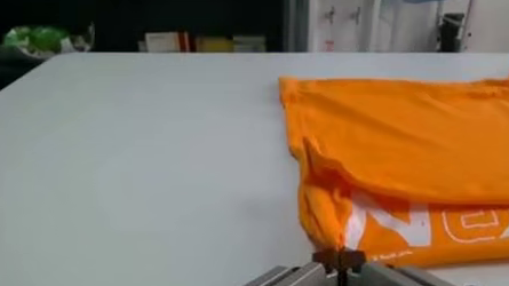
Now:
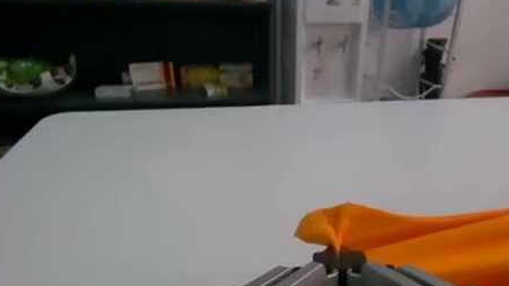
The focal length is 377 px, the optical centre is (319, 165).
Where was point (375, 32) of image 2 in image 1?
[390, 5]
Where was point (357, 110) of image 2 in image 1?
[357, 58]
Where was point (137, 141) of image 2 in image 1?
[140, 75]
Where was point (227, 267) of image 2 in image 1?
[210, 167]
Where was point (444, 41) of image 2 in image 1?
[461, 16]
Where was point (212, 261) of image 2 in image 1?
[197, 163]
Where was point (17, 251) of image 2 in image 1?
[20, 149]
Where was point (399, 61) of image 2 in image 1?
[415, 37]
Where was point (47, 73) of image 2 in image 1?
[67, 40]
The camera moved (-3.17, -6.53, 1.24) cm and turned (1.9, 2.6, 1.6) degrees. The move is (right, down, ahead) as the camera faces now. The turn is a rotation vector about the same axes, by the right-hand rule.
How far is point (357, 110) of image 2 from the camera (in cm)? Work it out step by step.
Match in image 1: (357, 58)
Lens distortion: small
Without the rotation = (357, 58) rotated by (-1.9, -2.6, -1.6) degrees = (337, 71)
Disparity in y = 71 - 110 = -39 px
Pixels from centre = 71 - 165 = -94 px
Depth = (focal length × move down - pixels from centre × move ahead) / disparity = (377 × (-6.53) - (-94) × 1.24) / (-39) = (-2461.81 - (-116.56)) / (-39) = -2345.25 / (-39) = 60.1 cm
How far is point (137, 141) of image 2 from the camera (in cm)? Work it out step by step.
Match in image 1: (140, 75)
Lens distortion: small
Without the rotation = (140, 75) rotated by (-1.9, -2.6, -1.6) degrees = (118, 92)
Disparity in y = 92 - 141 = -49 px
Pixels from centre = 92 - 165 = -73 px
Depth = (focal length × move down - pixels from centre × move ahead) / disparity = (377 × (-6.53) - (-73) × 1.24) / (-49) = (-2461.81 - (-90.52)) / (-49) = -2371.29 / (-49) = 48.4 cm
